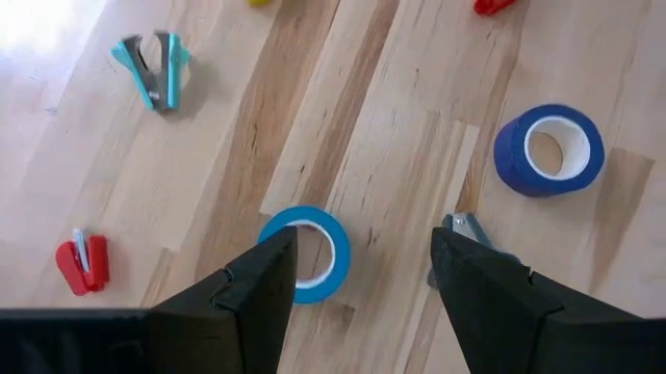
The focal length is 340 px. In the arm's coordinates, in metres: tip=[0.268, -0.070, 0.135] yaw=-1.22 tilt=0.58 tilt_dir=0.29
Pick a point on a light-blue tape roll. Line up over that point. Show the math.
Light-blue tape roll: pixel (305, 252)
Where the gripper would land: (345, 258)
Gap right in the image ~ -0.027 m
Gap up in the image ~ 0.005 m
Image right, in the arm's axes = (cos(yaw), sin(yaw)) = (cos(-1.22), sin(-1.22)) = (0.344, -0.939)
Image up, in the arm's axes = (-sin(yaw), cos(yaw)) = (0.939, 0.344)
Move = gap right * image right + gap up * image up = -0.027 * (0.344, -0.939) + 0.005 * (0.939, 0.344) = (-0.005, 0.027) m
Goal = tip + move = (0.268, -0.070) + (-0.005, 0.027) = (0.263, -0.043) m
Distance to move = sqrt((-0.005)**2 + 0.027**2) = 0.027 m
Lined up already (within 0.02 m)? 0.027 >= 0.02, so no
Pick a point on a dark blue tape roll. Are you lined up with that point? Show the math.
Dark blue tape roll: pixel (549, 149)
Where the gripper would land: (345, 258)
Gap right in the image ~ 0.151 m
Gap up in the image ~ 0.079 m
Image right, in the arm's axes = (cos(yaw), sin(yaw)) = (cos(-1.22), sin(-1.22)) = (0.344, -0.939)
Image up, in the arm's axes = (-sin(yaw), cos(yaw)) = (0.939, 0.344)
Move = gap right * image right + gap up * image up = 0.151 * (0.344, -0.939) + 0.079 * (0.939, 0.344) = (0.126, -0.115) m
Goal = tip + move = (0.268, -0.070) + (0.126, -0.115) = (0.394, -0.185) m
Distance to move = sqrt(0.126**2 + (-0.115)**2) = 0.171 m
Lined up (within 0.02 m)? 0.171 >= 0.02, so no
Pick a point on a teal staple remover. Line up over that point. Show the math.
Teal staple remover: pixel (160, 89)
Where the gripper would land: (345, 258)
Gap right in the image ~ -0.134 m
Gap up in the image ~ 0.122 m
Image right, in the arm's axes = (cos(yaw), sin(yaw)) = (cos(-1.22), sin(-1.22)) = (0.344, -0.939)
Image up, in the arm's axes = (-sin(yaw), cos(yaw)) = (0.939, 0.344)
Move = gap right * image right + gap up * image up = -0.134 * (0.344, -0.939) + 0.122 * (0.939, 0.344) = (0.068, 0.168) m
Goal = tip + move = (0.268, -0.070) + (0.068, 0.168) = (0.336, 0.098) m
Distance to move = sqrt(0.068**2 + 0.168**2) = 0.181 m
Lined up already (within 0.02 m)? 0.181 >= 0.02, so no
